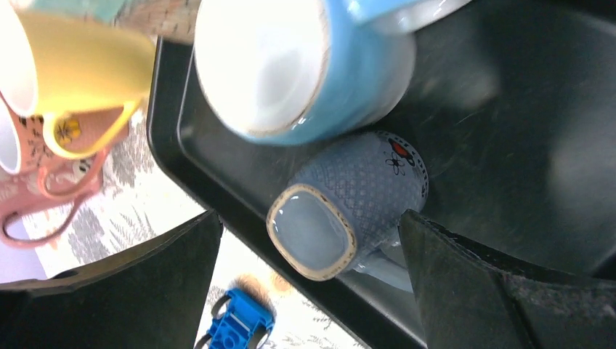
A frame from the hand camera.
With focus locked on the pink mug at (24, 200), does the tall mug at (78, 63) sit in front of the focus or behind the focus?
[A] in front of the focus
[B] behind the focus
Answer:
[A] in front of the focus
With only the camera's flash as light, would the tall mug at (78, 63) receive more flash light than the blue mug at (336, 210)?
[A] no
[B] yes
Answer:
[A] no
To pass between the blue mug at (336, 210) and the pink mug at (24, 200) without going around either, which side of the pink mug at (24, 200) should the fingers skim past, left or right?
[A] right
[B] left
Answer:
[A] right
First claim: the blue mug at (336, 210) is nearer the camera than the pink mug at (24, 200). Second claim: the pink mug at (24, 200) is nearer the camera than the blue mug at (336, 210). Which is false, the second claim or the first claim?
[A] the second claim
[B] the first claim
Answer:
[A] the second claim
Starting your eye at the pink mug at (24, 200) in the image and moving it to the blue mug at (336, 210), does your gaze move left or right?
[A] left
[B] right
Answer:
[B] right
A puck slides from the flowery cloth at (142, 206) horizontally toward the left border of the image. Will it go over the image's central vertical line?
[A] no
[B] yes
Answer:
[A] no
